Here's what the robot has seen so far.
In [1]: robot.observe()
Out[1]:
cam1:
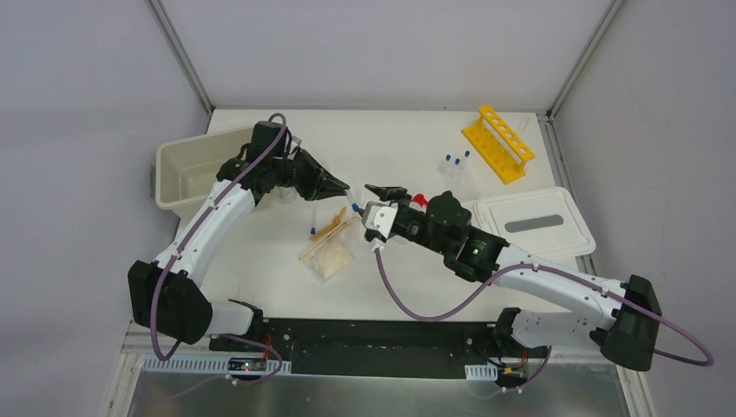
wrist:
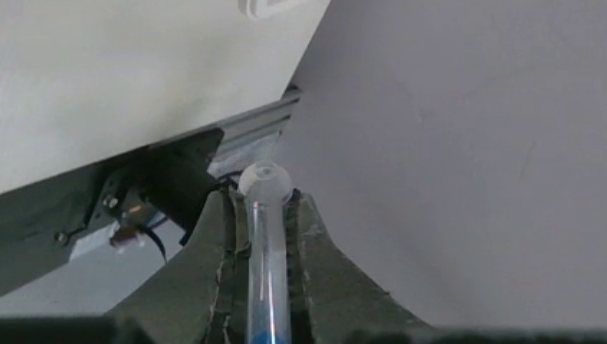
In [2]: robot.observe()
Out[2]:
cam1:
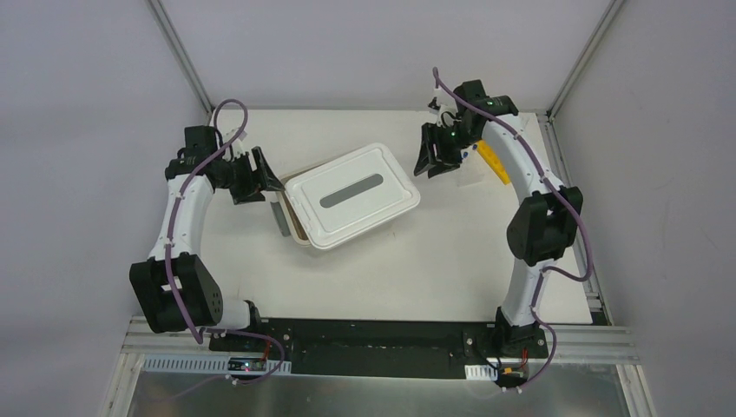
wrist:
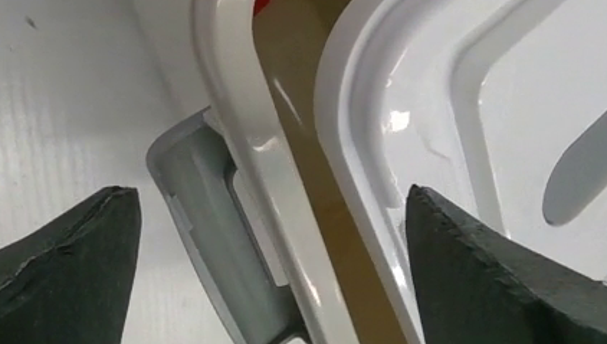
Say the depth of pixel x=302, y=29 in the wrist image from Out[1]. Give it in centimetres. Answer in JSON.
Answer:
{"estimate_cm": 74.4}
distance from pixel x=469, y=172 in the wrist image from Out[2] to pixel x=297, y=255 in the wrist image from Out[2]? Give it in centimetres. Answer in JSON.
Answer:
{"estimate_cm": 5.7}
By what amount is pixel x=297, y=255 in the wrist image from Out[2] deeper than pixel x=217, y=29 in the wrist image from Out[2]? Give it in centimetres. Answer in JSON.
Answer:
{"estimate_cm": 4.3}
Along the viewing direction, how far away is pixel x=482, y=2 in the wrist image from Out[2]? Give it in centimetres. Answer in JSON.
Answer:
{"estimate_cm": 16.1}
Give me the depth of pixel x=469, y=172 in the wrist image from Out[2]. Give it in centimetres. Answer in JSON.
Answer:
{"estimate_cm": 18.6}
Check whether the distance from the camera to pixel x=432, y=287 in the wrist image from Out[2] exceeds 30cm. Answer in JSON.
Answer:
{"estimate": false}
